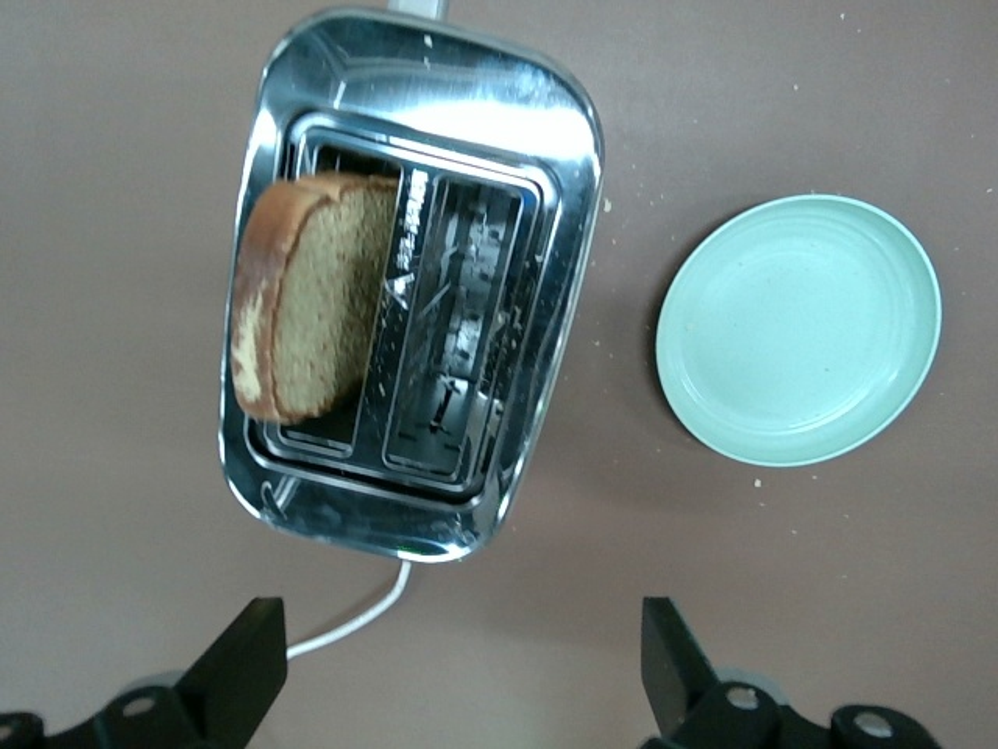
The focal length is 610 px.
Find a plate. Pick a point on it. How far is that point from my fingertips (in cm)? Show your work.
Where the fingertips would meet: pixel (466, 609), depth ≈ 16.4 cm
Plate: pixel (802, 319), depth ≈ 44.2 cm
Ahead = object depth - fingertip depth = 44.2 - 16.4 = 27.8 cm
Right of the fingertips ≈ 22.9 cm
Down from the fingertips ≈ -10.8 cm
Straight-line distance = √(ahead² + right² + down²) = √(27.8² + 22.9² + (-10.8)²) = 37.6 cm
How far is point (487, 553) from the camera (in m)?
0.519
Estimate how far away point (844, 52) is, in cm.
39.4
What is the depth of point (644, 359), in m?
0.462
